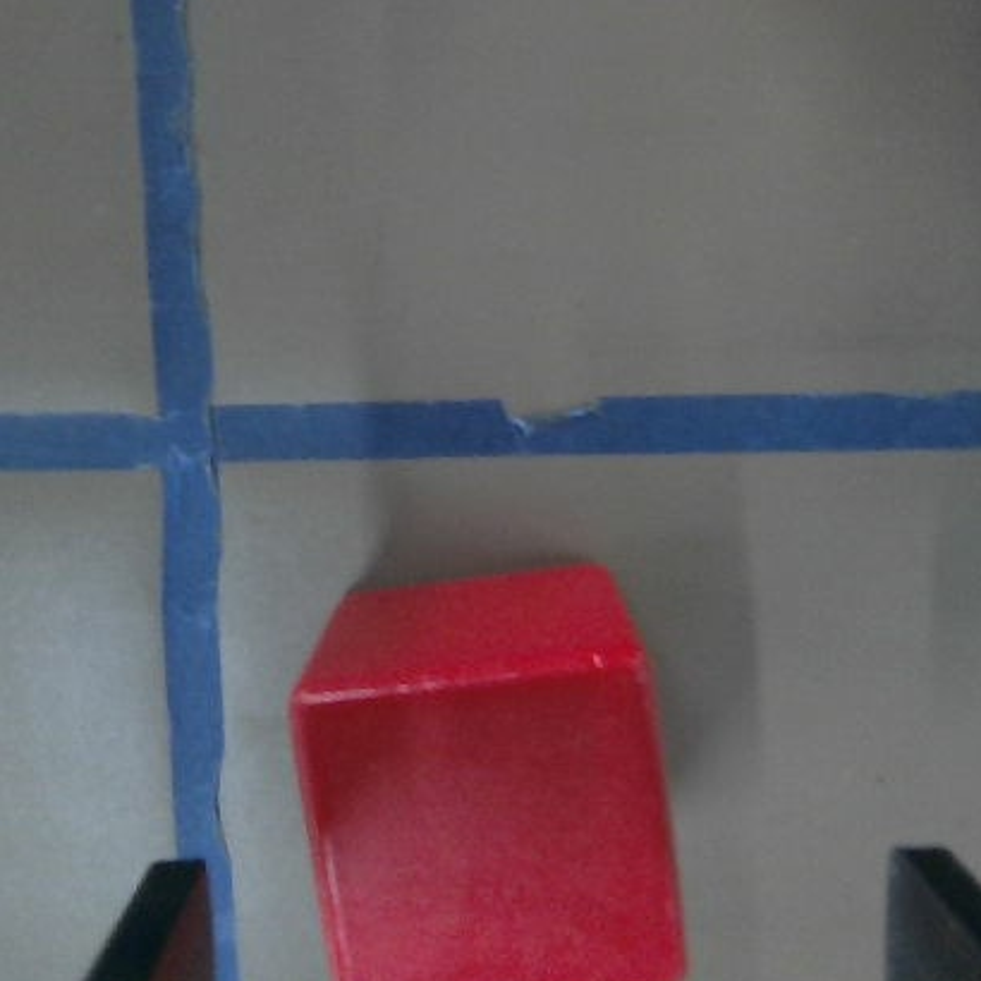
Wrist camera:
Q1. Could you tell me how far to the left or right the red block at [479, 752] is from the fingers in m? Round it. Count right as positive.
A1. -0.01

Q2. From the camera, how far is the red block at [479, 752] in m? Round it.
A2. 0.15

